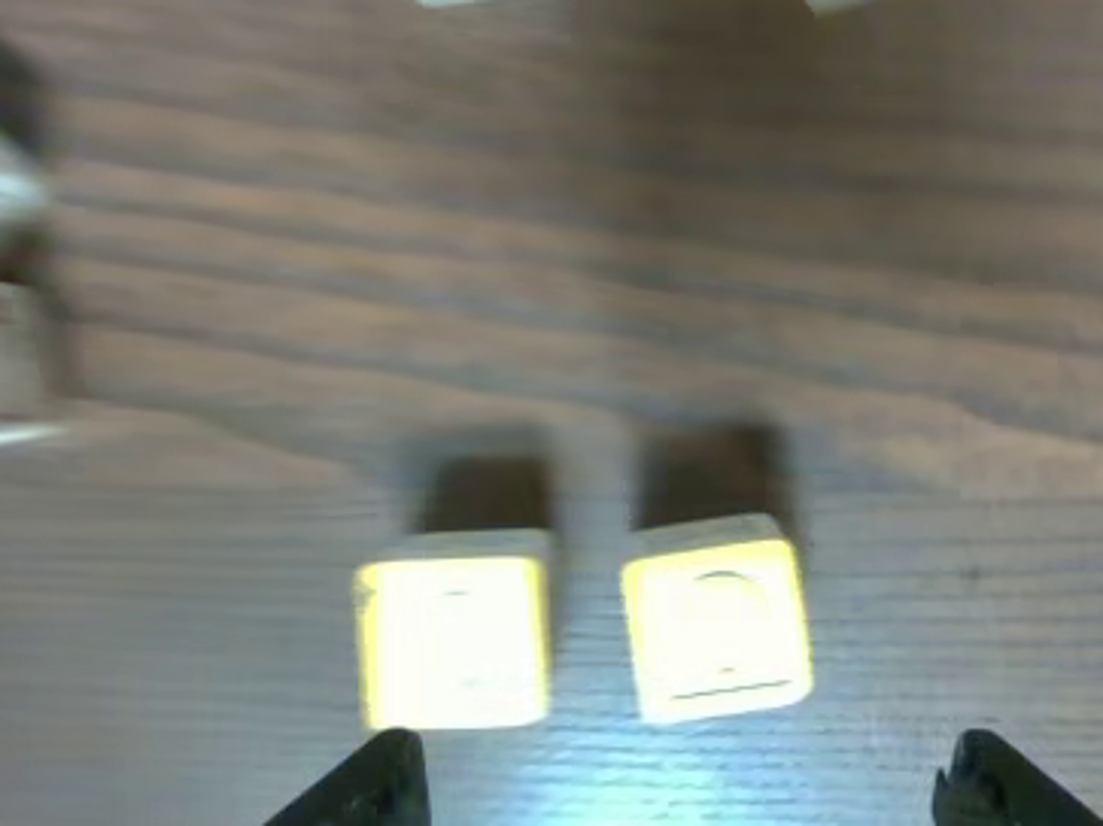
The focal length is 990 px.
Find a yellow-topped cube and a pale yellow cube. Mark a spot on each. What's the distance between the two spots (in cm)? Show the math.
Yellow-topped cube: at (457, 593), depth ≈ 17.3 cm
Pale yellow cube: at (712, 590), depth ≈ 17.3 cm
Offset in the image plane ≈ 4.5 cm
Depth offset = 17.3 - 17.3 = 0.0 cm
Total distance = √(offset in the image plane² + depth offset²) = √(4.5² + 0.0²) = 4.5 cm
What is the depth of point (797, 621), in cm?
17.4
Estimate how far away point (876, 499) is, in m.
0.203
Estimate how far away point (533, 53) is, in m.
0.196
